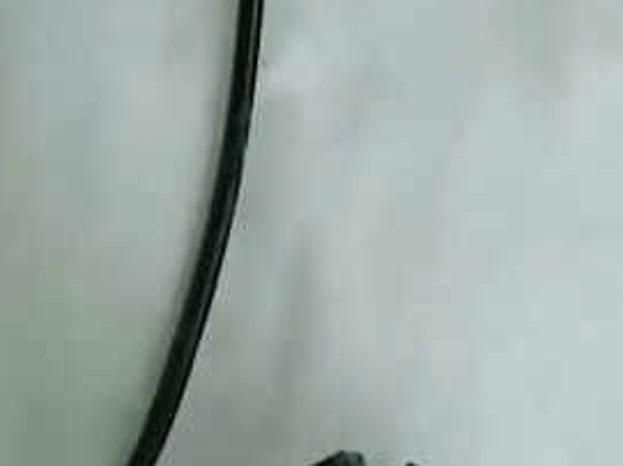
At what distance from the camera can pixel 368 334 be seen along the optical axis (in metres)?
0.14

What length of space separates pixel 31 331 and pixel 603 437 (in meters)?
0.08

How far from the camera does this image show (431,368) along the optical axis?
14.2cm

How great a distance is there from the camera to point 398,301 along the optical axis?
144 mm

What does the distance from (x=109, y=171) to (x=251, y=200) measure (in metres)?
0.02

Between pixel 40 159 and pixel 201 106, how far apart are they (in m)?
0.02

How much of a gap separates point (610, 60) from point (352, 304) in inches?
2.04

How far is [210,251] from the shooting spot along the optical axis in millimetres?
147

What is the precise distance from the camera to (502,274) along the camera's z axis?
144 millimetres

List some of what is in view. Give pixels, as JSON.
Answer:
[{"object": "curved black wire", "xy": [226, 196]}]

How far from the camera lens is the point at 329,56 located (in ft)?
0.51

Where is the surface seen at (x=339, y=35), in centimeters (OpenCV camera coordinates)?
(0.4, -2.8, 15.5)

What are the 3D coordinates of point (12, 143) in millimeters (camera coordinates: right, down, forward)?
(-41, -12, 154)

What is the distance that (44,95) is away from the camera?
0.15 meters

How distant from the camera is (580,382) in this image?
14.0 centimetres
